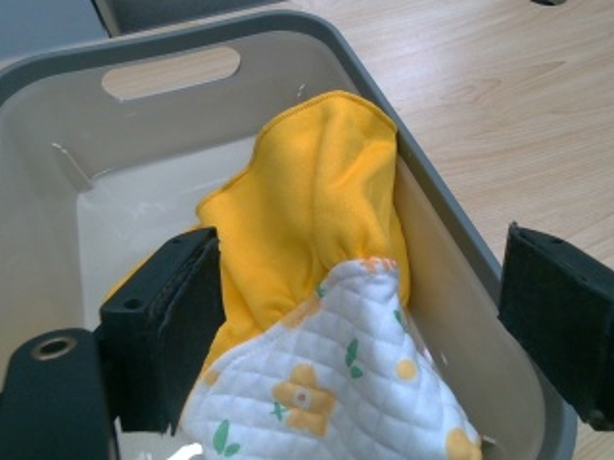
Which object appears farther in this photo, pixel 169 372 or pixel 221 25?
pixel 221 25

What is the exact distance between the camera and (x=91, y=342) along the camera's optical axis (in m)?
0.064

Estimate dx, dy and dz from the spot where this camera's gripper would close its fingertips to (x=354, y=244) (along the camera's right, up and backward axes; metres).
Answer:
(0.005, 0.002, -0.043)

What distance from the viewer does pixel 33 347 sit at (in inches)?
2.50

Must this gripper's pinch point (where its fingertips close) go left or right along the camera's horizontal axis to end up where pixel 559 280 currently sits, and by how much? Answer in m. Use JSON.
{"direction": "right", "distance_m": 0.036}

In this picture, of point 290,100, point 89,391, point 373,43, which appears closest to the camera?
point 89,391

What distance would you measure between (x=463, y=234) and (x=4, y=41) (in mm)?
1510

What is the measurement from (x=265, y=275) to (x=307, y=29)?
0.507ft

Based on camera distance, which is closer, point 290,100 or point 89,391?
point 89,391

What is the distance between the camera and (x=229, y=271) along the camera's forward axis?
0.671 ft

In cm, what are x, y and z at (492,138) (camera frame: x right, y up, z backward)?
(14.2, 7.0, -31.5)

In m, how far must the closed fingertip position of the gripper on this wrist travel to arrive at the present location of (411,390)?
0.057

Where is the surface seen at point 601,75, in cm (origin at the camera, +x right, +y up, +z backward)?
(26.0, 13.6, -35.7)

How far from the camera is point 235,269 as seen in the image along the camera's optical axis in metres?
0.202

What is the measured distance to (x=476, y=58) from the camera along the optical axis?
0.369 meters

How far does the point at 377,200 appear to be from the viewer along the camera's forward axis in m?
0.171

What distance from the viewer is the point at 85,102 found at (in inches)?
9.92

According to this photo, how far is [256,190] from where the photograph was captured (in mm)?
204

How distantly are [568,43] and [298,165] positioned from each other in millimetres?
356

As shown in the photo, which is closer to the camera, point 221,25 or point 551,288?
point 551,288

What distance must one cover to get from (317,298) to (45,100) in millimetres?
195

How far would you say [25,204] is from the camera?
0.219m

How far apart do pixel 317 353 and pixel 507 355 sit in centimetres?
7.4

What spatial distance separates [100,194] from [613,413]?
0.964ft

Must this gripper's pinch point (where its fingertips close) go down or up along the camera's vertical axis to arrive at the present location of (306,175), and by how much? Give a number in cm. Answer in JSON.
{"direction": "up", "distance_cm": 3.1}

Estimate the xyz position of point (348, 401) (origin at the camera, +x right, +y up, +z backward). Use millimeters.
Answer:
(16, -65, -157)

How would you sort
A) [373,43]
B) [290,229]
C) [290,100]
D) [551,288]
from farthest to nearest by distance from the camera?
[373,43], [290,100], [290,229], [551,288]
